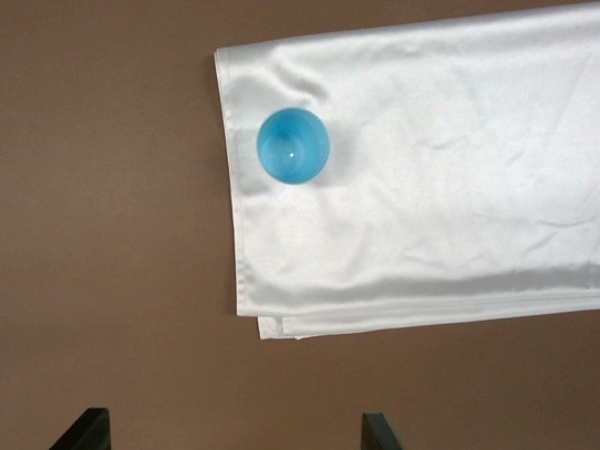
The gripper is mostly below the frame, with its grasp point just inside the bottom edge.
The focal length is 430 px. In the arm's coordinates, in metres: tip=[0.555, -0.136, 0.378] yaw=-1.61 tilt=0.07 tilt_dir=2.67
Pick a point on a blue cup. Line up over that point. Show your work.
Blue cup: pixel (293, 138)
Spot straight below the gripper: (264, 275)
Error right in the picture ≈ 0.034 m
Error up in the picture ≈ 0.150 m
Picture right, in the arm's axes = (cos(yaw), sin(yaw)) = (cos(-1.61), sin(-1.61)) = (-0.039, -0.999)
Picture up, in the arm's axes = (-sin(yaw), cos(yaw)) = (0.999, -0.039)
Move = error right × picture right + error up × picture up = 0.034 × (-0.039, -0.999) + 0.150 × (0.999, -0.039) = (0.149, -0.040) m
Goal = tip + move = (0.555, -0.136) + (0.149, -0.040) = (0.704, -0.176) m
Length of the move = √(0.149² + (-0.040)²) = 0.154 m
Already lined up (within 0.02 m)? 0.154 ≥ 0.02, so no
